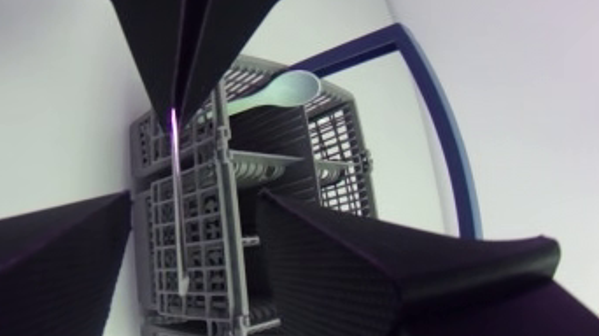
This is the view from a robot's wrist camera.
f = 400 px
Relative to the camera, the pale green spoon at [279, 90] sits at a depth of 10.5 in.
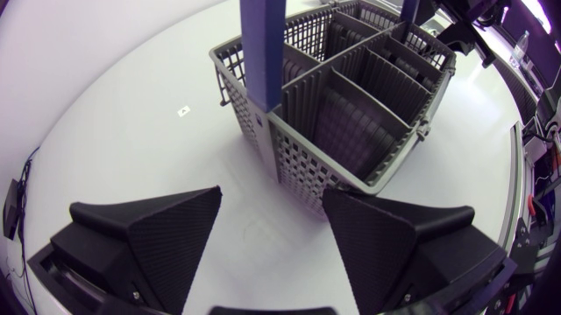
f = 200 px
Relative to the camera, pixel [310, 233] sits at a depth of 6.9 in.
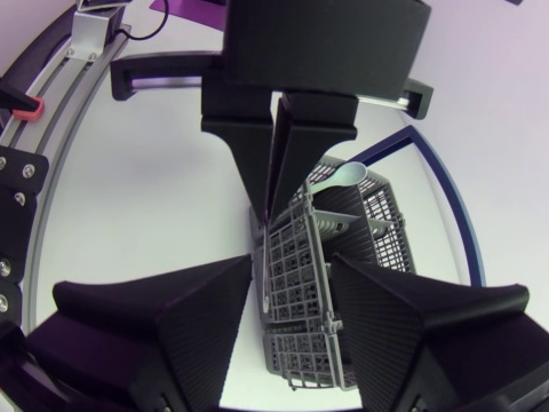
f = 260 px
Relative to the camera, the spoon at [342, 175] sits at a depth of 10.8 in.
